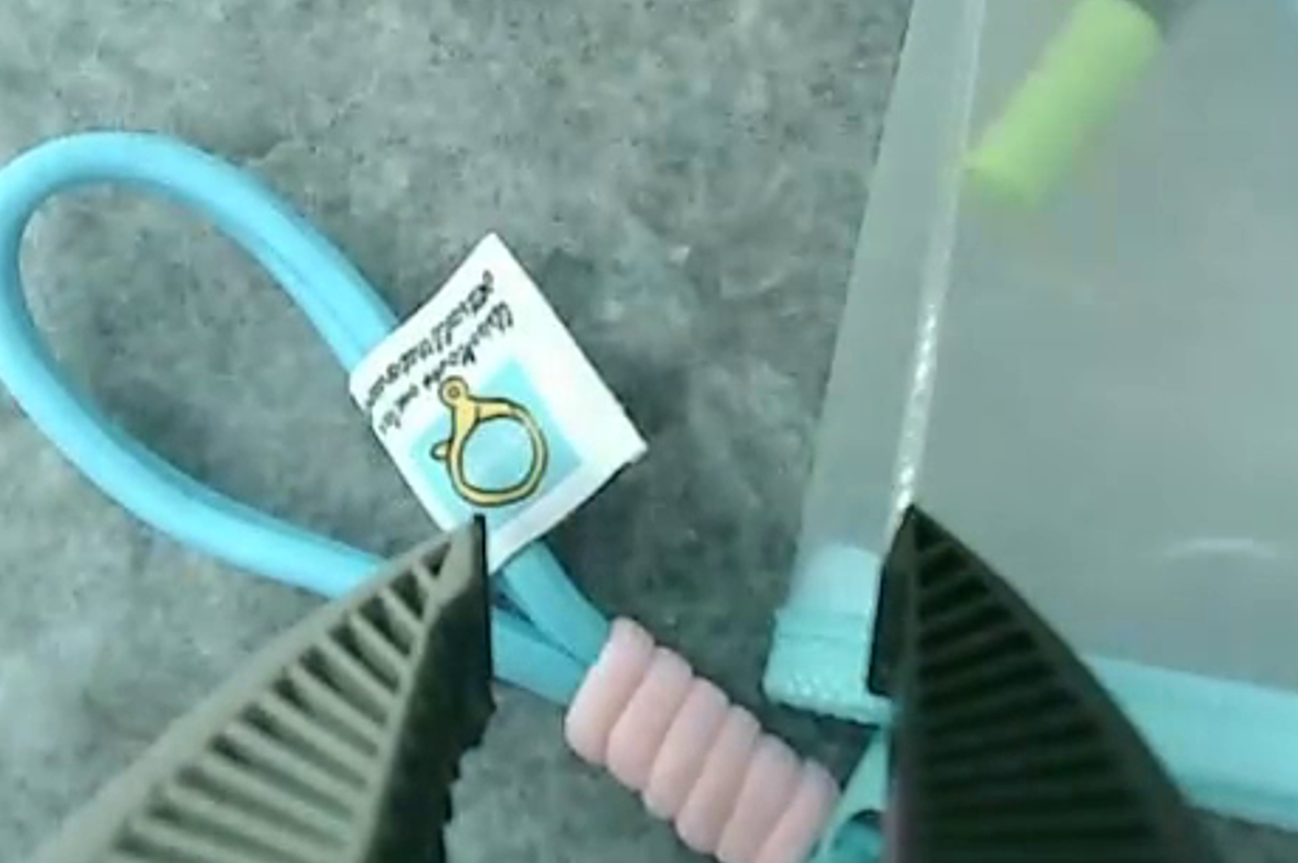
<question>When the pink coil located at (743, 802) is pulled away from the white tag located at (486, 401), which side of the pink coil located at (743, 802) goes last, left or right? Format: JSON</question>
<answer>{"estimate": "left"}</answer>
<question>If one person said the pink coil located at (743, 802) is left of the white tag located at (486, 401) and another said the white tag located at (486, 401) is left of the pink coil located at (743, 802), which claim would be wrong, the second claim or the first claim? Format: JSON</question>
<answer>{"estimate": "the first claim"}</answer>
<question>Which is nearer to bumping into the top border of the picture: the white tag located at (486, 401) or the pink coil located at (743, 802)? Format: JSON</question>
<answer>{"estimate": "the white tag"}</answer>
